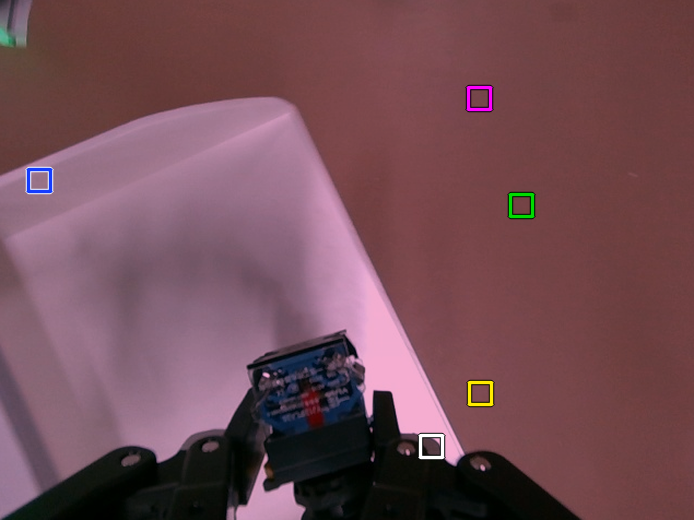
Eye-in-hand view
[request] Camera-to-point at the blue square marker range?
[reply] Roughly 8.8 in.
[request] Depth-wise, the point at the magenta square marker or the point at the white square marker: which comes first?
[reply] That would be the point at the white square marker.
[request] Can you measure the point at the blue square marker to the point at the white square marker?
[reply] Close to 9.1 in.
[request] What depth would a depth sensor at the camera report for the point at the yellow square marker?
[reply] I'd estimate 18.4 in.
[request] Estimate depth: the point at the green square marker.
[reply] The point at the green square marker sits about 19.2 in away.
